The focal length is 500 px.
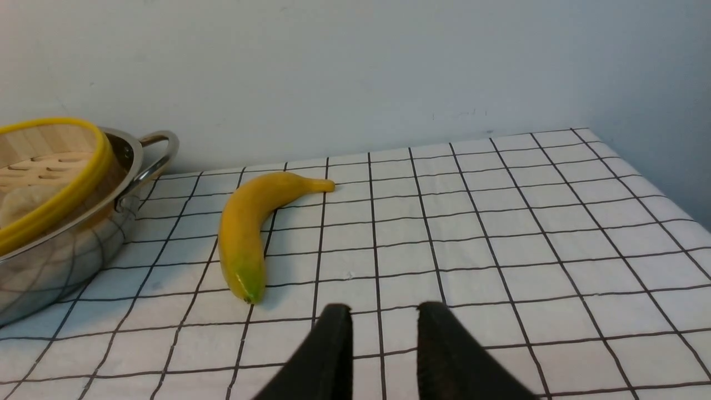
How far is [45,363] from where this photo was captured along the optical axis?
0.352 metres

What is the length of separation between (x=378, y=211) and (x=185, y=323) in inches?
7.95

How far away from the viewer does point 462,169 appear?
0.547 m

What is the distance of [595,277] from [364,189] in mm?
238

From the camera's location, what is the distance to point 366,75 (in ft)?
1.836

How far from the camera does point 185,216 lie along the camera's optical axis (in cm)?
51.0

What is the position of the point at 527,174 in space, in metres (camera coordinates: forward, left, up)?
(0.526, -0.169, 0.036)

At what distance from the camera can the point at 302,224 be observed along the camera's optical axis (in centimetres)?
47.8

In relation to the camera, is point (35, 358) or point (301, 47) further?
point (301, 47)

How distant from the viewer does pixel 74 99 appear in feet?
1.820

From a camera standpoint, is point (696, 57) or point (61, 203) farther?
point (696, 57)

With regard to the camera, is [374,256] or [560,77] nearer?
[374,256]

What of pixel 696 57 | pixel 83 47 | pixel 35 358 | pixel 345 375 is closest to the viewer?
pixel 345 375

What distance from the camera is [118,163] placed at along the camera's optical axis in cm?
46.6

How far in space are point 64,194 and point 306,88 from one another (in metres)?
0.271

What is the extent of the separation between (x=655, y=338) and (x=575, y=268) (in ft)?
0.259

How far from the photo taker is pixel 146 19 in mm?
512

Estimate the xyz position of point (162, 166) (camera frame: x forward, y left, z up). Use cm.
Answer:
(44.4, 17.8, 3.7)

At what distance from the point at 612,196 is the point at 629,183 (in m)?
0.033

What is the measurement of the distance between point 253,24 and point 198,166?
0.610 ft

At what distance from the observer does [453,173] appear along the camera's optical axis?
541mm

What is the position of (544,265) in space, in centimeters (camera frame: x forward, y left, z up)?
(40.0, -14.1, -4.4)

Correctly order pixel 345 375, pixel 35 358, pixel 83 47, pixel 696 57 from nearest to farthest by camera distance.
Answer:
1. pixel 345 375
2. pixel 35 358
3. pixel 83 47
4. pixel 696 57
